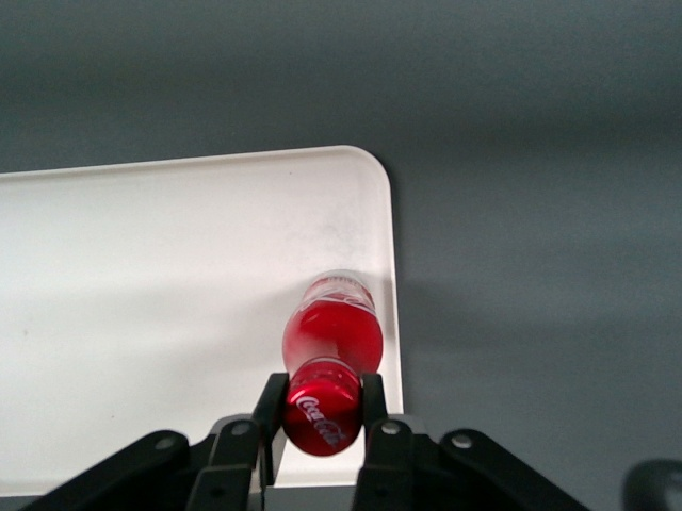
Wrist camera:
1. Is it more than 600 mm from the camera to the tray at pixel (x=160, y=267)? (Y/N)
N.
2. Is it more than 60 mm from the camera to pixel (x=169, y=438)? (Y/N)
Y.
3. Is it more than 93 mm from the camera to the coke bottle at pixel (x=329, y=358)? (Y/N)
Y.
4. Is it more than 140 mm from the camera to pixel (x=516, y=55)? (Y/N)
Y.
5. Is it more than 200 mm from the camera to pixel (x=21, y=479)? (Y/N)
Y.
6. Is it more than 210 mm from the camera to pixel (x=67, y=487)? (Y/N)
N.
